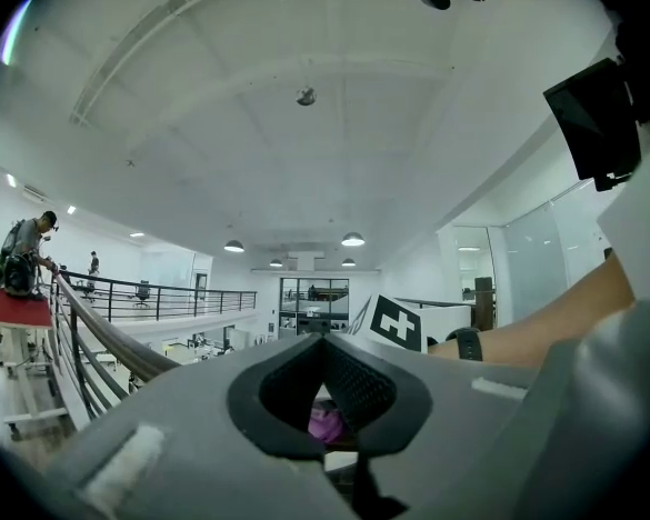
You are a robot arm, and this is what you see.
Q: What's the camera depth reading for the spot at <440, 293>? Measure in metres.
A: 2.56 m.
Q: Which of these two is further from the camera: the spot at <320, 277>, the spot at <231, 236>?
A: The spot at <320, 277>.
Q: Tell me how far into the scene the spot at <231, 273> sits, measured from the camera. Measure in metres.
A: 6.06 m.
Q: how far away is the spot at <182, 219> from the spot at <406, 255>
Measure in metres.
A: 5.91 m.
